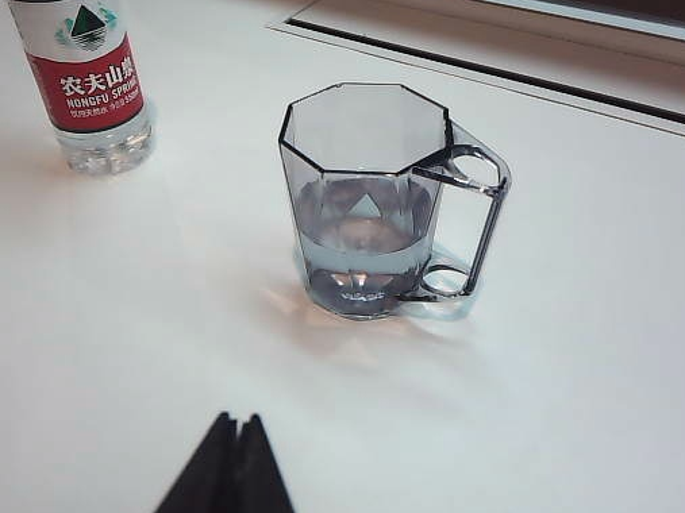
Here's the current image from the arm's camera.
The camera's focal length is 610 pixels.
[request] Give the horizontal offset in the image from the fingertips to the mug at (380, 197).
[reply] 40 mm to the right
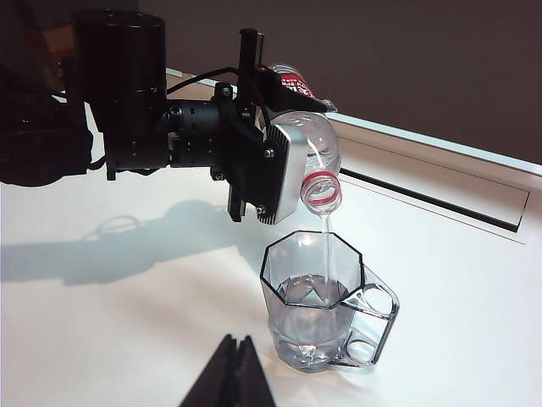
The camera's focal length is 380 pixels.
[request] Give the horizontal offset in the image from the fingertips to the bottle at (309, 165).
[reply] 30 mm to the right
